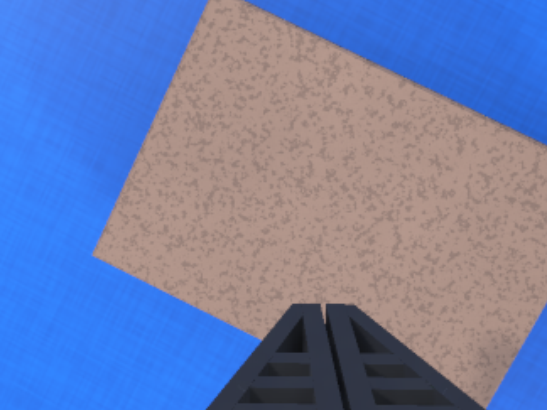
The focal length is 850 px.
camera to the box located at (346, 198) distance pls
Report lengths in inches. 8.4 in
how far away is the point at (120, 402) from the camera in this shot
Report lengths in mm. 271 mm
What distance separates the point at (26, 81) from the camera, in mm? 253 mm
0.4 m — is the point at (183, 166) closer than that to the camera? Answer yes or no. yes
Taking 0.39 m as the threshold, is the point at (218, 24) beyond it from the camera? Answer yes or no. no
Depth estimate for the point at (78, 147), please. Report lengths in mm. 256 mm
